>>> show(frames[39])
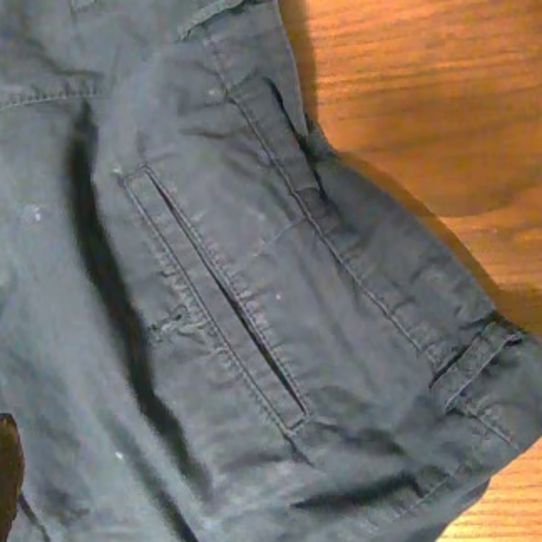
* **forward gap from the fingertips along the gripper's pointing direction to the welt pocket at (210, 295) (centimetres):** 7.9
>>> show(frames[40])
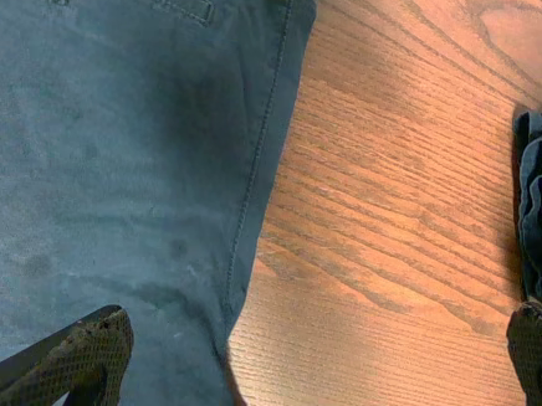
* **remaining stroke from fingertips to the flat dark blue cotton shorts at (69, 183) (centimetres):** 10.4
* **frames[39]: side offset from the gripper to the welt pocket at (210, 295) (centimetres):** left: 2.2
